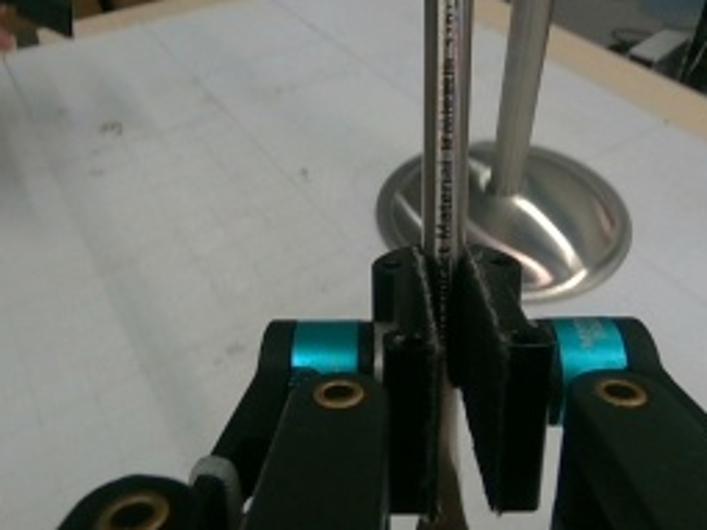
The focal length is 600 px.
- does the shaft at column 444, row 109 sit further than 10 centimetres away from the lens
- no
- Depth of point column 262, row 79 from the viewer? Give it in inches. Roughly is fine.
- approx. 19 inches
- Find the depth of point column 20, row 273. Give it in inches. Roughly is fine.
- approx. 13 inches
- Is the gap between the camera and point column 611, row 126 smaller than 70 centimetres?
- yes
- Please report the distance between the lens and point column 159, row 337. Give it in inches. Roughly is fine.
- approx. 12 inches
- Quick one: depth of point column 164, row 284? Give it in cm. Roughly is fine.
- approx. 33 centimetres
